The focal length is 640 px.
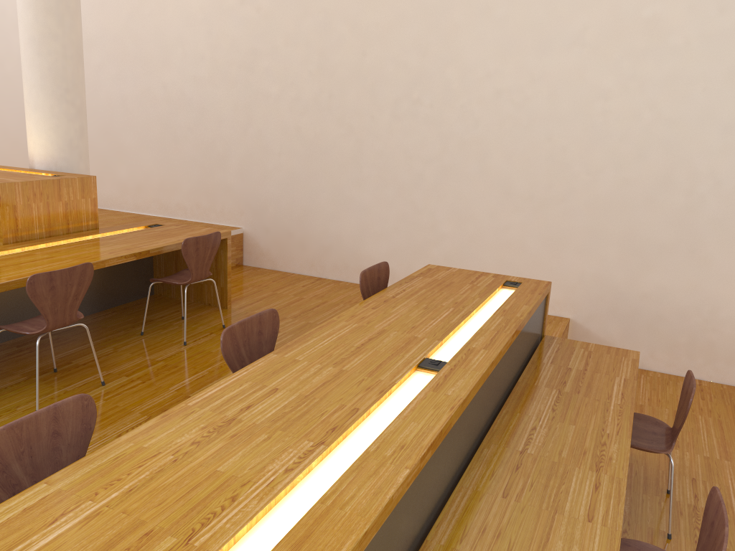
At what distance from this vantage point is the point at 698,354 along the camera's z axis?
4.78 meters

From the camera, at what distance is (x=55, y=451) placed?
5.58 feet

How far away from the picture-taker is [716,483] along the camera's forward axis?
3374 mm

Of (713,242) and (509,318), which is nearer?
(509,318)

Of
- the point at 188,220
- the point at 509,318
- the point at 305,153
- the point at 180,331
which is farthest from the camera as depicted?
the point at 188,220

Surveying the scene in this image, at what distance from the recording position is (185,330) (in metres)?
4.09

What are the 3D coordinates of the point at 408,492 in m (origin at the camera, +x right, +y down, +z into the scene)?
(0.11, 0.58, 1.69)

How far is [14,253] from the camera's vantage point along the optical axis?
373 cm

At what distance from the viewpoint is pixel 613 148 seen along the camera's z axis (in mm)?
4736

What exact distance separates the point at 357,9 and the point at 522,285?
303 centimetres

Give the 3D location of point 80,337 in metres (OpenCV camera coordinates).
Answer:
(-1.87, 0.40, 4.14)

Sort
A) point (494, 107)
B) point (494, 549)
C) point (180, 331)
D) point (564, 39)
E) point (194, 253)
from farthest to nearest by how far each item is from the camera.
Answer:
point (494, 107), point (564, 39), point (180, 331), point (194, 253), point (494, 549)

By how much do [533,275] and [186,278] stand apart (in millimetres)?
2718

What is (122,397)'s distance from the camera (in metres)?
3.33

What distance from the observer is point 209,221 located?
6.41 meters

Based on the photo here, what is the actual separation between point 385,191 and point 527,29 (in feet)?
5.64

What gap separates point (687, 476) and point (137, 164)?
5.70 meters

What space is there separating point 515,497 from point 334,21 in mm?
4495

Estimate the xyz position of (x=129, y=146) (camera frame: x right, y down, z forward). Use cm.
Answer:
(-248, -135, 665)

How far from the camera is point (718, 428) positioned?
4014 mm

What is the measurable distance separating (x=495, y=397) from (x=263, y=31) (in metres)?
4.36

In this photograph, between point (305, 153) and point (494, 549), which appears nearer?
point (494, 549)

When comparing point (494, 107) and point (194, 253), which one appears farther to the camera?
point (494, 107)
